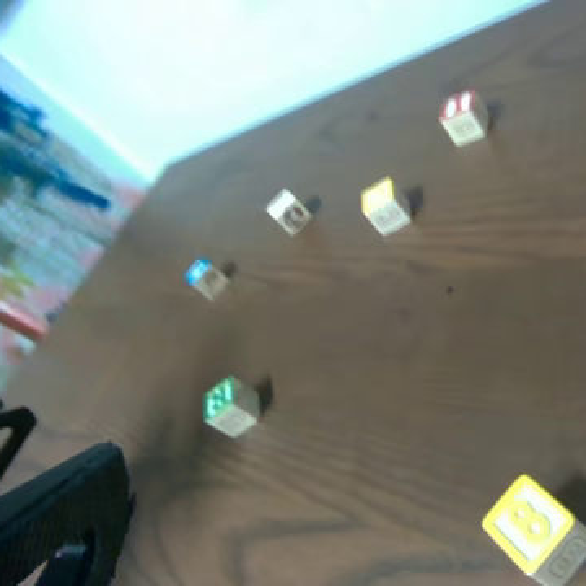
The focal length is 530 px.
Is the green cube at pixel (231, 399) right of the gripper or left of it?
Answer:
left
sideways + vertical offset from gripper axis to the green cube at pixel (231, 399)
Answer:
102 mm left; 167 mm down
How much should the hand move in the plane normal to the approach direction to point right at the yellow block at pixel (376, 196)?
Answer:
6 mm right; 40 mm down
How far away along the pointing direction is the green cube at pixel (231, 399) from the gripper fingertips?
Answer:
252 mm
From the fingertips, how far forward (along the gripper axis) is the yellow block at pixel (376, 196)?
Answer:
360 mm
